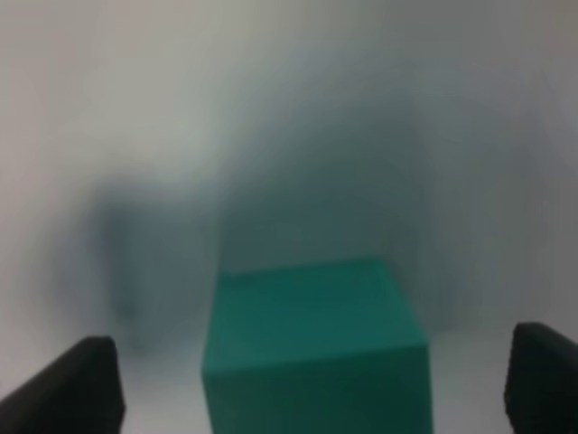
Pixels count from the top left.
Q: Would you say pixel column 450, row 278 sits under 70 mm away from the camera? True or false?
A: False
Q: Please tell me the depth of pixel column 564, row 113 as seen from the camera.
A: 12.7 cm
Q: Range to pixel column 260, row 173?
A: 12.7 cm
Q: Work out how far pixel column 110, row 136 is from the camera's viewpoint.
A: 11.9 cm
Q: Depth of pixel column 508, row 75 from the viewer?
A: 12.4 cm
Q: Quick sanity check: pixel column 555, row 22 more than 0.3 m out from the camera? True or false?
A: False
